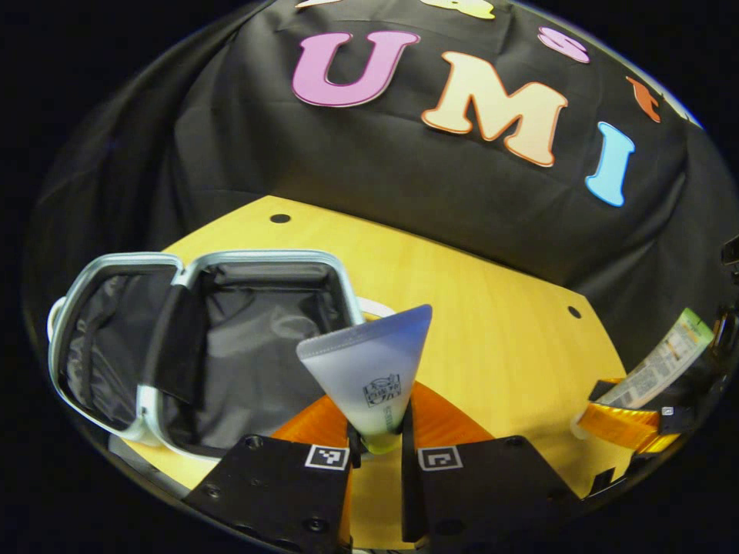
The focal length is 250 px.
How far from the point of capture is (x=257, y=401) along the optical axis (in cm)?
21.7

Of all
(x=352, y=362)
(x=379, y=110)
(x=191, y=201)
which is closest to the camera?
(x=352, y=362)

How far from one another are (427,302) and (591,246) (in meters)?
0.551

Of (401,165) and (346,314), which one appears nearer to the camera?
(346,314)

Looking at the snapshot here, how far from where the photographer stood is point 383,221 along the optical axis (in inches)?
25.27

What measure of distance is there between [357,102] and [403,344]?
23.74 inches

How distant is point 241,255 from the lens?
1.030ft

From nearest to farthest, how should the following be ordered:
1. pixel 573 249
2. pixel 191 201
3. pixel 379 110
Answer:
pixel 379 110, pixel 573 249, pixel 191 201

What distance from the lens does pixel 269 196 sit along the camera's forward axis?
27.04 inches

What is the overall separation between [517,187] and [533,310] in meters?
0.336

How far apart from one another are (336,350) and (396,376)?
0.081ft

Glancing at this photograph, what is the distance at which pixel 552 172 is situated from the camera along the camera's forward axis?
42.6 cm

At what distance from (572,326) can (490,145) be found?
53.1 cm

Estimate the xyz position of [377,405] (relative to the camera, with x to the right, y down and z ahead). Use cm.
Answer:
(0.2, 5.2, 7.7)

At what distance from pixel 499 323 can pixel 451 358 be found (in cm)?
15.6

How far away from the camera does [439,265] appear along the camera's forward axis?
54.0 cm

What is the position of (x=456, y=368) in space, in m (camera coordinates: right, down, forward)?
(0.124, 0.149, 0.316)

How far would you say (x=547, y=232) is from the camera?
0.519 meters

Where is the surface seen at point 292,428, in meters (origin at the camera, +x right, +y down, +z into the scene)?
(-0.032, 0.069, 0.078)

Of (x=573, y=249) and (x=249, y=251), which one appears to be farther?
(x=573, y=249)

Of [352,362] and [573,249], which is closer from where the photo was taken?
[352,362]

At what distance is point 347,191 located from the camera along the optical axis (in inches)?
24.02

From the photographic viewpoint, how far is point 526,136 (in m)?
0.393
